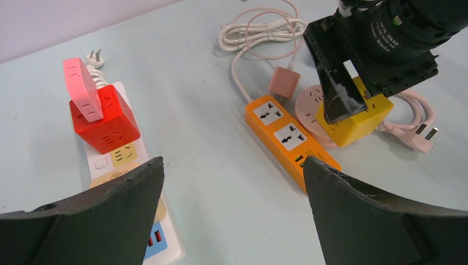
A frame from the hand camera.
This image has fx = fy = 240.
Turn the image upside down: which of the red cube adapter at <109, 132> or the pink plug block at <81, 88> would now appear lower?
The pink plug block.
Suppose a hand presses on the camera-view left side of the red cube adapter and shoves it sideways; will the red cube adapter go toward the gripper or away from the gripper?
Toward the gripper.
Within the frame, could more equal-width items be lined up side by side to the left of the red cube adapter than to its right?
No.
Where, left or right, would the pink plug block at <81, 88> be in a left-right mirrored copy of the picture?
Right.
